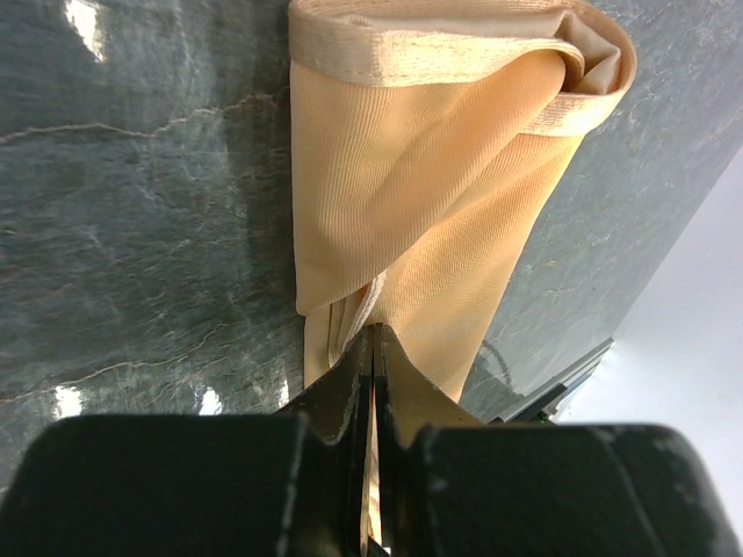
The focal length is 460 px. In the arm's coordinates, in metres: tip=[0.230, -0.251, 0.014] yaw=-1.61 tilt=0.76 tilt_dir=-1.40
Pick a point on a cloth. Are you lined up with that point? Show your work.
Cloth: pixel (445, 113)
Spot straight below the gripper: (356, 323)
Offset right in the picture ≈ 0.019 m
Offset up in the picture ≈ 0.071 m
Picture right, in the arm's axes = (cos(yaw), sin(yaw)) = (cos(-1.61), sin(-1.61)) = (-0.039, -0.999)
Picture up, in the arm's axes = (-sin(yaw), cos(yaw)) = (0.999, -0.039)
Move = offset right * picture right + offset up * picture up = 0.019 * (-0.039, -0.999) + 0.071 * (0.999, -0.039) = (0.070, -0.022) m
Target = tip + move = (0.230, -0.251) + (0.070, -0.022) = (0.300, -0.273) m
Distance to move = sqrt(0.070^2 + (-0.022)^2) = 0.073 m
Lined up (within 0.02 m)? 0.073 >= 0.02, so no
